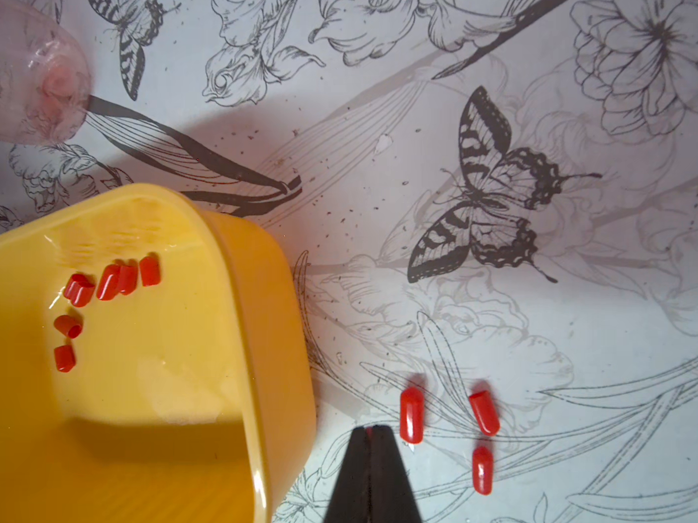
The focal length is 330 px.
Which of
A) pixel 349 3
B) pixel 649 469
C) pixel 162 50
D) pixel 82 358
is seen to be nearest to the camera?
pixel 649 469

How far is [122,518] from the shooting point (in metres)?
0.210

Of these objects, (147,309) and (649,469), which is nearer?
(649,469)

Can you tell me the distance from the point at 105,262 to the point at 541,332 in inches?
10.79

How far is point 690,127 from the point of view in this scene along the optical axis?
0.122 metres

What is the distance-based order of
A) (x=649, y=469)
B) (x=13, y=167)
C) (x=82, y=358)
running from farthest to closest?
(x=13, y=167) > (x=82, y=358) > (x=649, y=469)

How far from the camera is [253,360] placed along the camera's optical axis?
13.0 cm

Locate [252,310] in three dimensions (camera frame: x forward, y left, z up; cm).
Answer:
(13.7, 3.8, -1.8)

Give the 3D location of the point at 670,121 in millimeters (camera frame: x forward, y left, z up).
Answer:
(125, -129, 52)

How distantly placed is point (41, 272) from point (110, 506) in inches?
5.94

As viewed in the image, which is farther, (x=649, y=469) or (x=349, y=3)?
(x=349, y=3)

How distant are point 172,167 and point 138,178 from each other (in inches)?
1.26

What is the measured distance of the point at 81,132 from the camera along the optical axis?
0.866 ft

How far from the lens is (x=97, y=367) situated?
259 mm

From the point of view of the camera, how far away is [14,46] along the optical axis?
0.220 m

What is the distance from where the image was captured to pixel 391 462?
0.078 meters

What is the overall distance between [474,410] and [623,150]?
0.404 feet

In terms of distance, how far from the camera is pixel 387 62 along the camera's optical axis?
17.0 cm

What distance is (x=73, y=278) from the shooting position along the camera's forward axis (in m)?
0.251

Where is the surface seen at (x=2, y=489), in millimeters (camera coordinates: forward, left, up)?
(236, 226, -139)

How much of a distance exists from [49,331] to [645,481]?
378 millimetres

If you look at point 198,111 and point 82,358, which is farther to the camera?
point 82,358

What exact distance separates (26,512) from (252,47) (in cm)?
30.8
